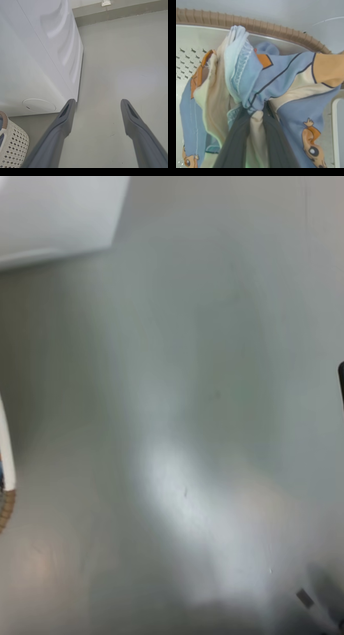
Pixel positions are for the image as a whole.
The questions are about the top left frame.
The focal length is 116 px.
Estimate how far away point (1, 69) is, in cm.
25.0
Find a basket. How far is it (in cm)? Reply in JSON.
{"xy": [15, 142], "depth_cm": 32.5}
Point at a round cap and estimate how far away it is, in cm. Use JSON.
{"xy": [38, 105], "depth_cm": 38.0}
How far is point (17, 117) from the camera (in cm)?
47.1
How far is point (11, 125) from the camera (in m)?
0.328
